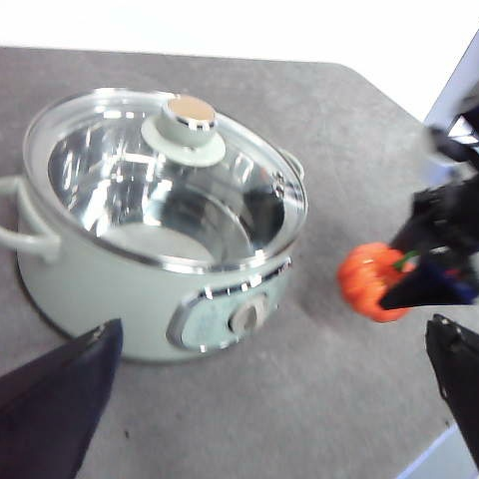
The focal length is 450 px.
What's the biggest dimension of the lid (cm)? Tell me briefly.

Probably 23.8cm.

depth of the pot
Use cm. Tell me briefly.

Close to 51.2cm.

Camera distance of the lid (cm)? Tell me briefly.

Depth: 48.9cm.

